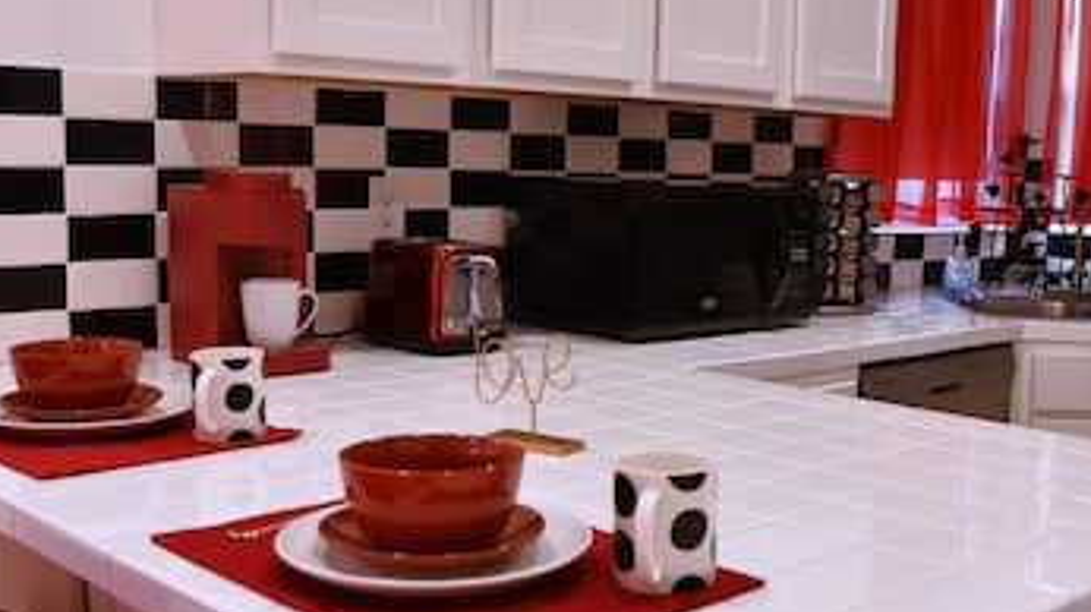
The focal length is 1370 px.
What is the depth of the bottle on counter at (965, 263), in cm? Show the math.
Opposite edges: (968, 224), (960, 293)
Actual size ~ 20.9 cm
Apparent size = sqrt((968 - 960)**2 + (293 - 224)**2) = 69 px
Distance from the camera = focal length * actual size / apparent size = 1370 * 20.9 / 69 = 415.0 cm
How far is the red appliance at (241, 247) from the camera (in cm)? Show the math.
Opposite edges: (272, 169), (272, 373)
Actual size ~ 32.1 cm
Apparent size = 373 - 169 = 204 px
Distance from the camera = focal length * actual size / apparent size = 1370 * 32.1 / 204 = 215.6 cm
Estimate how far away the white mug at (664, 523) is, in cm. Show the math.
Opposite edges: (664, 450), (664, 594)
Actual size ~ 11.5 cm
Apparent size = 594 - 450 = 144 px
Distance from the camera = focal length * actual size / apparent size = 1370 * 11.5 / 144 = 109.4 cm
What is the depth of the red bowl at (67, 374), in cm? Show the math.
Opposite edges: (11, 370), (140, 370)
Actual size ~ 15.5 cm
Apparent size = 140 - 11 = 129 px
Distance from the camera = focal length * actual size / apparent size = 1370 * 15.5 / 129 = 164.6 cm
